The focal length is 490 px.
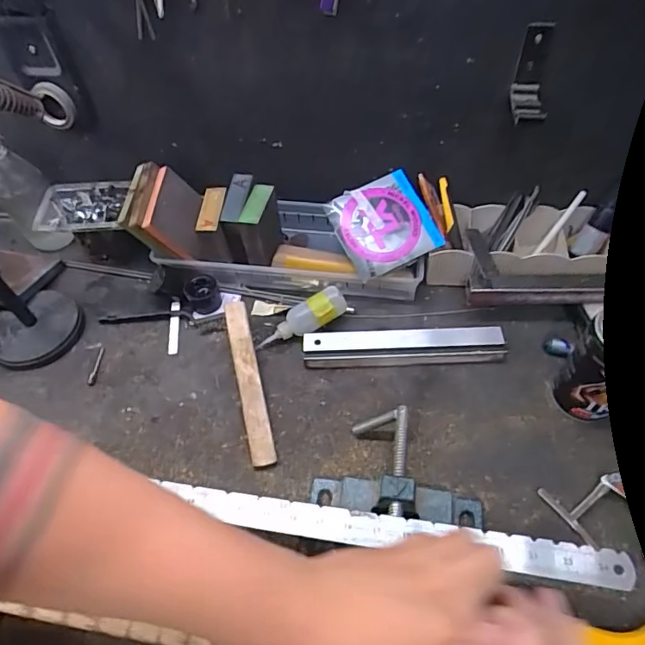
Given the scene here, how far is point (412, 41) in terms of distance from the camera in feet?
1.588

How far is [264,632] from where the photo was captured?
29.6 centimetres

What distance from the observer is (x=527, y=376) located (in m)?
0.552

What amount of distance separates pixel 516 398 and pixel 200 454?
346 mm

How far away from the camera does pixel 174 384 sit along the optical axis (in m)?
0.571

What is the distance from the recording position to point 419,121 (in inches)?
21.88

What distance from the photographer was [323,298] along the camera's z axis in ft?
1.888

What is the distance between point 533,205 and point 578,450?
0.963 feet

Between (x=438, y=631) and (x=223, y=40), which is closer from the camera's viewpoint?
(x=438, y=631)

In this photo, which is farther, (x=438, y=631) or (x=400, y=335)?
(x=400, y=335)

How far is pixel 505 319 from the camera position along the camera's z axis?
59.2cm

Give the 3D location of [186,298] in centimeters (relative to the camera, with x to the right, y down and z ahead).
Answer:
(-17.4, -3.0, 62.9)

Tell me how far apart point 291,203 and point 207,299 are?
6.88 inches

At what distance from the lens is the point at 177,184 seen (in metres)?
0.630

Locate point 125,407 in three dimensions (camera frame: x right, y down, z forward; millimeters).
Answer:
(-223, 96, 554)

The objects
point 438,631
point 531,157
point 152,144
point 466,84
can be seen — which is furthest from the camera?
point 152,144

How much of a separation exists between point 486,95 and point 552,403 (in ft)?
1.103

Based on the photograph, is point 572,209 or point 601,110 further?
point 572,209

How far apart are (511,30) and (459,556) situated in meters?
0.462

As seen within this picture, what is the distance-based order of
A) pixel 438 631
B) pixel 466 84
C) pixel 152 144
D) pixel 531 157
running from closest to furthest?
pixel 438 631 → pixel 466 84 → pixel 531 157 → pixel 152 144

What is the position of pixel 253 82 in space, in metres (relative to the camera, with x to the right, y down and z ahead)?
(-0.077, -0.269, 0.550)

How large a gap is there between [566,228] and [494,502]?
1.190 ft

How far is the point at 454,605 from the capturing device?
0.310 metres
